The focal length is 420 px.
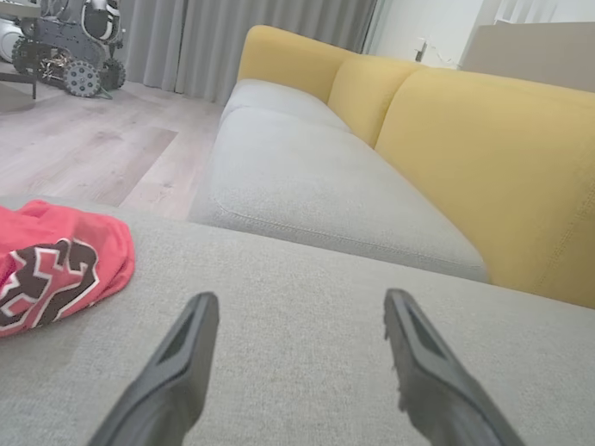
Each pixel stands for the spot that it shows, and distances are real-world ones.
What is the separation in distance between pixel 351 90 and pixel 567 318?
1.909 metres

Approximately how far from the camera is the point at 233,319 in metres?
0.339

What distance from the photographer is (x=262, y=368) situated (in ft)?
0.965

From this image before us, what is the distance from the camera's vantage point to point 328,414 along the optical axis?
27.1cm

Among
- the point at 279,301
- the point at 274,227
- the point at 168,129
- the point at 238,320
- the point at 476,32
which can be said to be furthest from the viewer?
the point at 168,129

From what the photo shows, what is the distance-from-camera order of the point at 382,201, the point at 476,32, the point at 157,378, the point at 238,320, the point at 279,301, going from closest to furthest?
the point at 157,378, the point at 238,320, the point at 279,301, the point at 382,201, the point at 476,32

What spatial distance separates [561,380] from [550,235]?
0.427m

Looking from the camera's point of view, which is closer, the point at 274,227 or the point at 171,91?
the point at 274,227

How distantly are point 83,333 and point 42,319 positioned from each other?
0.028m

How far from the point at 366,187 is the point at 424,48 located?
1.717m

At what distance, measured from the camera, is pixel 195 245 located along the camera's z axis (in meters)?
0.450

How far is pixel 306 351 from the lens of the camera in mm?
321

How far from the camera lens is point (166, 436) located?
68 mm

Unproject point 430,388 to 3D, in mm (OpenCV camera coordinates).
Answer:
(24, 30, 74)

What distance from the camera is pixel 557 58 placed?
1.297 metres

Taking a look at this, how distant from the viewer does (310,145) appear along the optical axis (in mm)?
1165

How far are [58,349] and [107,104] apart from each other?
2.613 metres

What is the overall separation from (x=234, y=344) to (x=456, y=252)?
1.921 feet

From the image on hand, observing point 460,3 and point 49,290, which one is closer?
point 49,290

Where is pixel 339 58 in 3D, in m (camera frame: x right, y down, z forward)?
(0.267, -1.036, 2.769)

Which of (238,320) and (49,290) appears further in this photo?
(238,320)

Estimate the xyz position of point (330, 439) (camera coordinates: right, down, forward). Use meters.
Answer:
(0.021, 0.137, 0.253)

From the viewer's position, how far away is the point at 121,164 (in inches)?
67.19
